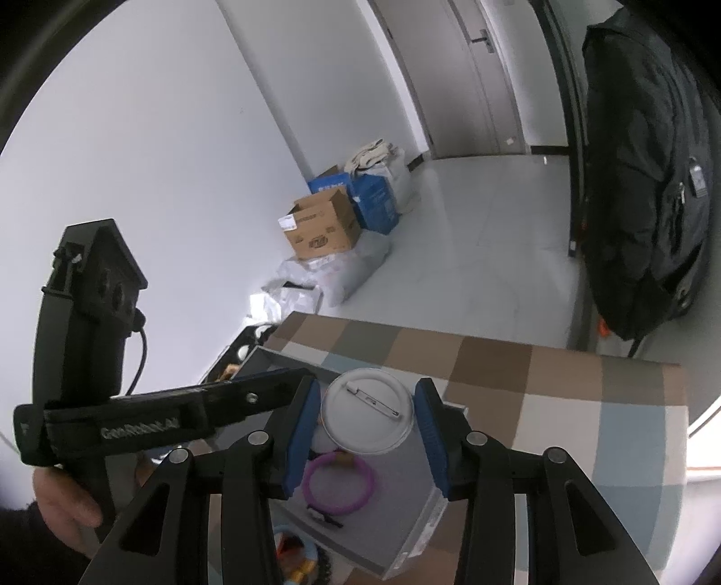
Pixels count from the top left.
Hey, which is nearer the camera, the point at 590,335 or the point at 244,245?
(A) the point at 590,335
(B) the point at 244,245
A

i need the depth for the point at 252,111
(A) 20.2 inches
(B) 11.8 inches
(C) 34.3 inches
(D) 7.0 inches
C

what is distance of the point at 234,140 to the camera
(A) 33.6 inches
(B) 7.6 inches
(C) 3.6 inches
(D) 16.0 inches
A

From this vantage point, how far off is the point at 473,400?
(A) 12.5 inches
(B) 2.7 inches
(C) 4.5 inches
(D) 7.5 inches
D

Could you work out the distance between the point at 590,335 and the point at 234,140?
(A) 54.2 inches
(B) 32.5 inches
A

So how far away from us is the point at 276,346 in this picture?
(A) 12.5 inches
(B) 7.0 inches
A

